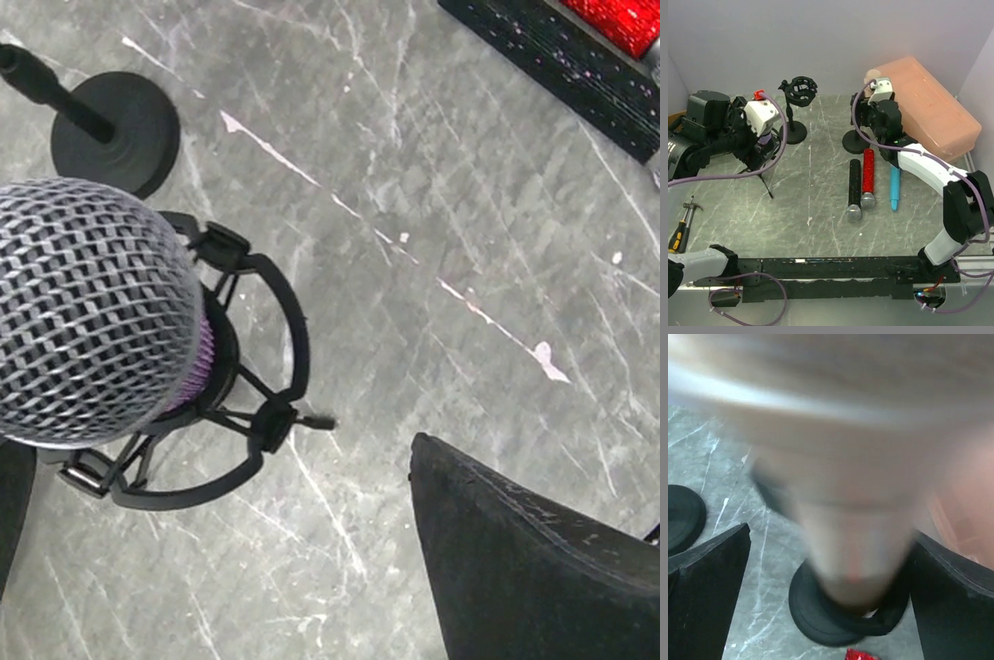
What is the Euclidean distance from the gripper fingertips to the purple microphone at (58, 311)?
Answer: 55 millimeters
